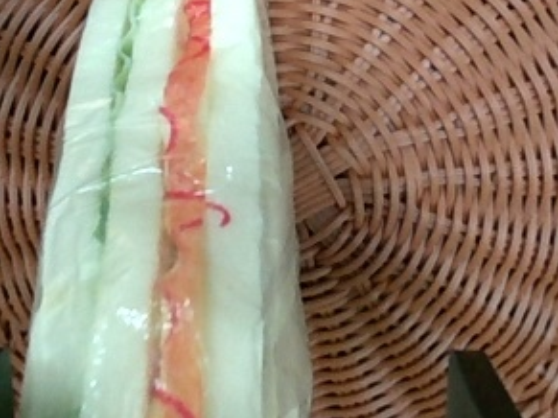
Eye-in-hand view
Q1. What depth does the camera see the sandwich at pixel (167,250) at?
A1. about 156 mm

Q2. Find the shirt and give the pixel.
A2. I don't see any shirt in this image.

